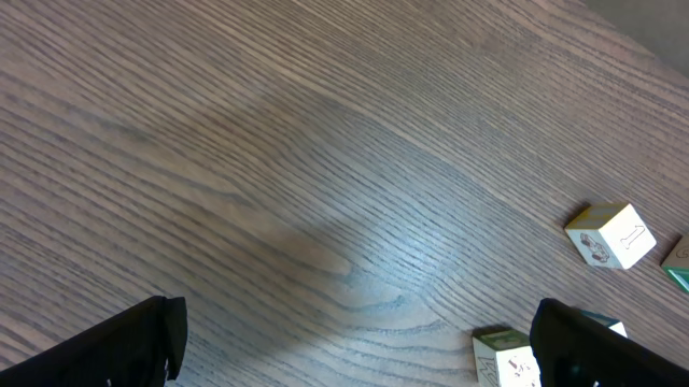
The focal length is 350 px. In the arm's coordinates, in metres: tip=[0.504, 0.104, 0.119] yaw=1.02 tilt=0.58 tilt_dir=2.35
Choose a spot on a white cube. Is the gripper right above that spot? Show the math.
White cube: pixel (608, 231)
Spot straight below the gripper: (314, 270)
Offset right in the picture ≈ 0.177 m
Offset up in the picture ≈ 0.024 m
Picture right, in the arm's axes = (cos(yaw), sin(yaw)) = (cos(1.02), sin(1.02)) = (0.523, 0.852)
Picture up, in the arm's axes = (-sin(yaw), cos(yaw)) = (-0.852, 0.523)
Move = offset right × picture right + offset up × picture up = 0.177 × (0.523, 0.852) + 0.024 × (-0.852, 0.523) = (0.072, 0.163) m
Goal = tip + move = (0.504, 0.104) + (0.072, 0.163) = (0.576, 0.267) m
Length of the move = √(0.072² + 0.163²) = 0.178 m
Lined up (within 0.02 m)? 0.178 ≥ 0.02, so no
